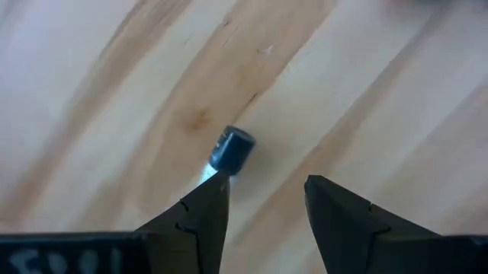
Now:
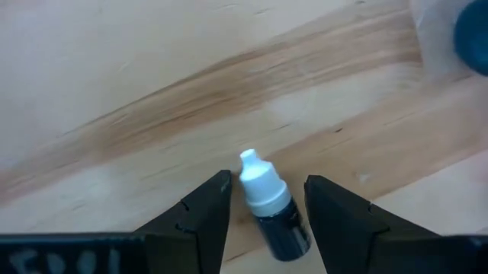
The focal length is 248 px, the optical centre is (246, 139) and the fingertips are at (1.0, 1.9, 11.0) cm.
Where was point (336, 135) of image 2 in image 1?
[228, 28]
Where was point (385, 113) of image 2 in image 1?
out of view
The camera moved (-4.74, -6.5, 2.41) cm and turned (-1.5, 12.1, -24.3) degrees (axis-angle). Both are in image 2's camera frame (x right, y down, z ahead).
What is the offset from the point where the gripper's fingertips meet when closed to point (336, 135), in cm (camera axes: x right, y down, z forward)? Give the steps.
Match in image 1: (228, 28)
Lens distortion: small
Corrected for the turn = (228, 28) rotated by (1.5, -12.1, 24.3) degrees = (226, 10)
Shift in y = 10 − 135 = -125 px
Pixels from centre = 10 − 139 = -129 px
Depth = (focal length × move down − pixels from centre × move ahead) / shift = (248 × (-6.5) − (-129) × 2.41) / (-125) = (-1612 − (-310.89)) / (-125) = -1301.11 / (-125) = 10.4 cm
Right of the camera = (x − centre x) × depth / focal length = (336 − 246) × 10.4 / 248 = 3.8 cm
Down from the camera = (y − centre y) × depth / focal length = (135 − 139) × 10.4 / 248 = -0.2 cm
From the fingertips = (right, down, depth) − fingertips = (3.8, -0.2, 10.4) − (1.0, 1.9, 11.0) = (2.8, -2.1, -0.6) cm
Between the fingers? no
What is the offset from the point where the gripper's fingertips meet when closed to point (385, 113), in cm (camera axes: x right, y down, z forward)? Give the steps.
Match in image 1: out of view, so can't triangulate
Depth ≈ 10.2 cm
Right of the camera = (x − centre x) × depth / focal length = (385 − 246) × 10.2 / 248 = 5.7 cm
Down from the camera = (y − centre y) × depth / focal length = (113 − 139) × 10.2 / 248 = -1.1 cm
From the fingertips = (right, down, depth) − fingertips = (5.7, -1.1, 10.2) − (1.0, 1.9, 11.0) = (4.7, -3.0, -0.8) cm
Between the fingers? no
